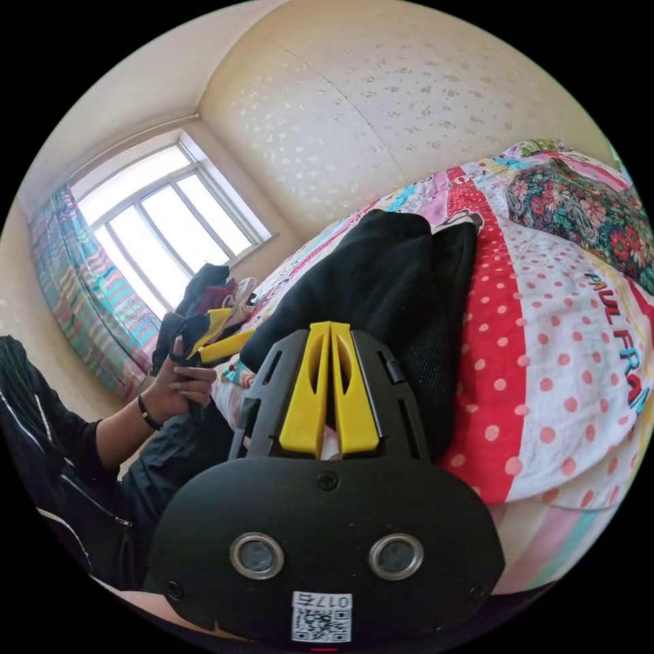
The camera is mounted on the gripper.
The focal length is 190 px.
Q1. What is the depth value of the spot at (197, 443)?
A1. I'd estimate 362 millimeters.

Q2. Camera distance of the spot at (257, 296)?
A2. 1090 millimeters or so.

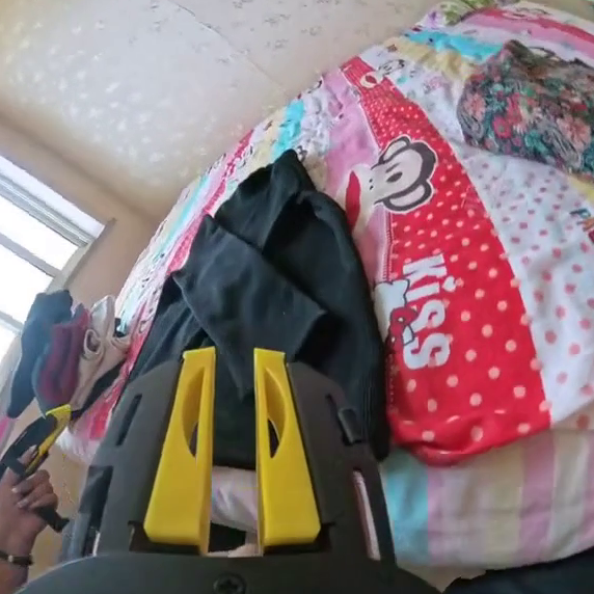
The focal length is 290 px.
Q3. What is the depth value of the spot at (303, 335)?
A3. I'd estimate 283 millimeters.

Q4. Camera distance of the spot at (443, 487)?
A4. 149 millimeters or so.

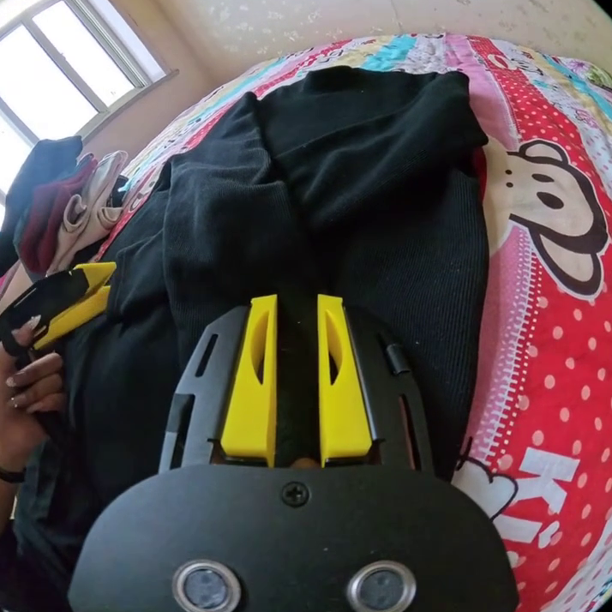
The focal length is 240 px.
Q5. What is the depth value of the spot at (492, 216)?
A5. I'd estimate 147 millimeters.

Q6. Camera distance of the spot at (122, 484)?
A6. 114 millimeters or so.

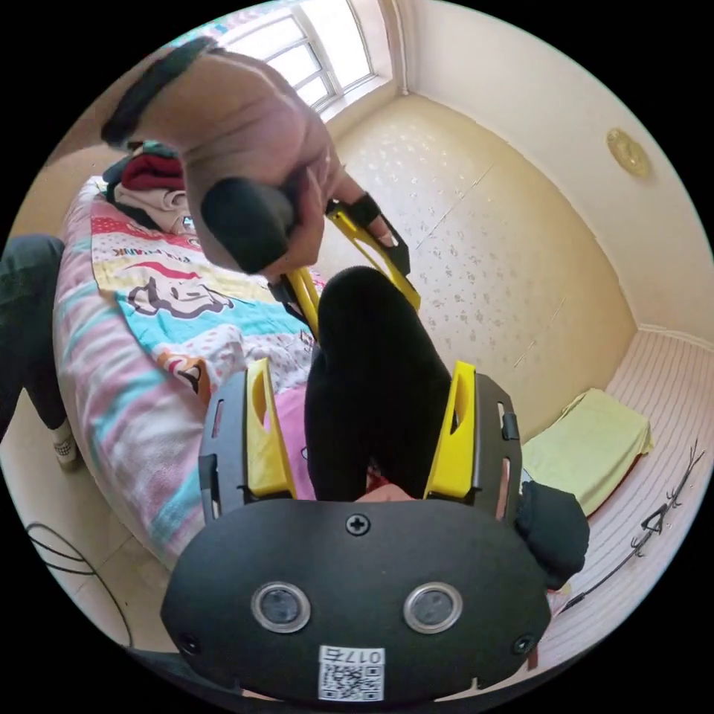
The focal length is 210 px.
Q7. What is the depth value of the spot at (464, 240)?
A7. I'd estimate 1412 millimeters.

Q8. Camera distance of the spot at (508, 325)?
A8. 1437 millimeters or so.

